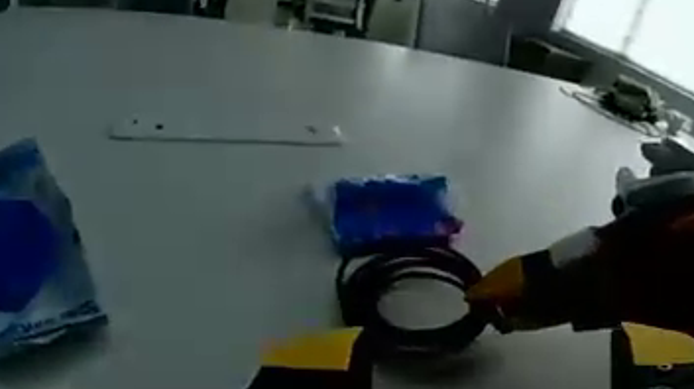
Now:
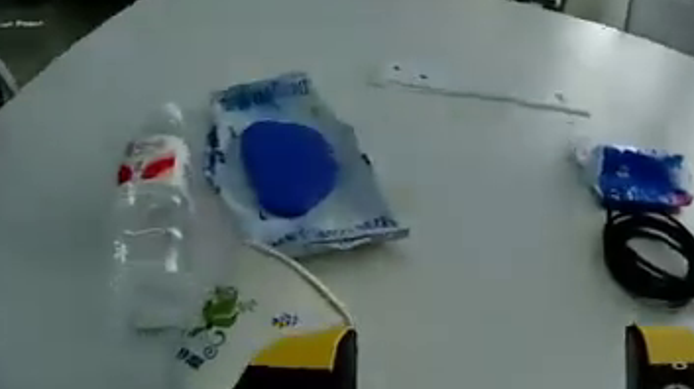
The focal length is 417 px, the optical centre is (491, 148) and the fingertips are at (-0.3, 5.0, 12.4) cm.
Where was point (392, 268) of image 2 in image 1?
[97, 360]
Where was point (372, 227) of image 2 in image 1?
[74, 316]
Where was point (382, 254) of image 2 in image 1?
[89, 345]
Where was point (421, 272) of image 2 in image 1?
[126, 362]
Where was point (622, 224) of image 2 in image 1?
[364, 272]
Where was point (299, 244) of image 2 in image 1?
[6, 342]
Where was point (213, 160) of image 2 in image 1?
out of view
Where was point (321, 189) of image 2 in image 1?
[41, 274]
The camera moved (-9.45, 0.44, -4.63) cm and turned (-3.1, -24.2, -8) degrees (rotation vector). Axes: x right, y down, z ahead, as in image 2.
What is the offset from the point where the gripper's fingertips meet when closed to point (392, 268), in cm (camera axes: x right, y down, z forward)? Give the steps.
In image 1: (97, 360)
Lens distortion: too large to triangulate
Depth ~ 25.8 cm
Right of the camera ~ -6.5 cm
Down from the camera ~ 7.8 cm
From the fingertips = (right, down, depth) - fingertips = (-6.5, 7.8, 25.8) - (-0.3, 5.0, 12.4) = (-6.2, 2.8, 13.4) cm
Between the fingers? no
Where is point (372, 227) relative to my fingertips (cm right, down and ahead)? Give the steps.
In image 1: (74, 316)
Lens distortion: too large to triangulate
Depth ~ 26.9 cm
Right of the camera ~ -8.0 cm
Down from the camera ~ 5.4 cm
From the fingertips = (right, down, depth) - fingertips = (-8.0, 5.4, 26.9) - (-0.3, 5.0, 12.4) = (-7.7, 0.4, 14.5) cm
Between the fingers? no
